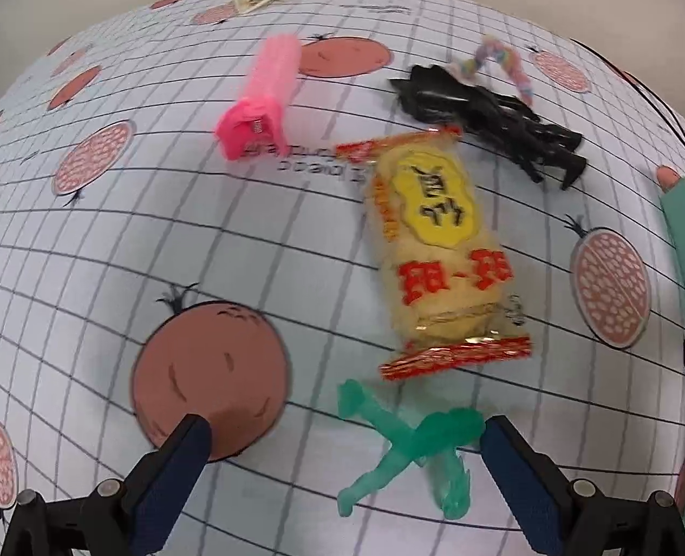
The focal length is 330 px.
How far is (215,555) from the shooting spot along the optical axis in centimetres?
8.8

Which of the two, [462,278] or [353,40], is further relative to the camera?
[353,40]

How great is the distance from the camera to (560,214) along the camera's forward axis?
0.474 ft

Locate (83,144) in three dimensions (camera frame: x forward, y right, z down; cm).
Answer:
(17.7, -18.9, -10.9)

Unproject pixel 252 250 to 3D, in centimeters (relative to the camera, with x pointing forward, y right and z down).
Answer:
(13.6, -3.7, -1.2)

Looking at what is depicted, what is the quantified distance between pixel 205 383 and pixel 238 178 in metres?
0.096

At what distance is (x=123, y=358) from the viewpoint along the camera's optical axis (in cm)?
11.8

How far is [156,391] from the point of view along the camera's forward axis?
11.3cm

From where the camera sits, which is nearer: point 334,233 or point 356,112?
point 334,233

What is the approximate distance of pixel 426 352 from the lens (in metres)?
0.104

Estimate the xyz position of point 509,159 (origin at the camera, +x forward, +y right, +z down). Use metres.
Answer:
(0.157, 0.090, -0.068)

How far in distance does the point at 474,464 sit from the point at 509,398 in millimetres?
29

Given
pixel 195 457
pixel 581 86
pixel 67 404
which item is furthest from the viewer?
pixel 581 86

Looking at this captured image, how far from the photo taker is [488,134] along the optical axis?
14.0 centimetres

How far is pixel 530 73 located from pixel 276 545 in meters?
0.337

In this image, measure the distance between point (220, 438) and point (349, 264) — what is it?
0.277 feet

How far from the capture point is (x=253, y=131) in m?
0.148

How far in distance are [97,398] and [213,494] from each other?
2.71 inches

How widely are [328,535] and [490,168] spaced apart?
181mm

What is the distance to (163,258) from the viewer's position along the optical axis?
0.445 ft

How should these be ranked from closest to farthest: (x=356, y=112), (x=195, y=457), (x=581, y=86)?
(x=195, y=457) → (x=356, y=112) → (x=581, y=86)

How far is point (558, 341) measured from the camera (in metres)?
0.120

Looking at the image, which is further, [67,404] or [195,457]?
[67,404]
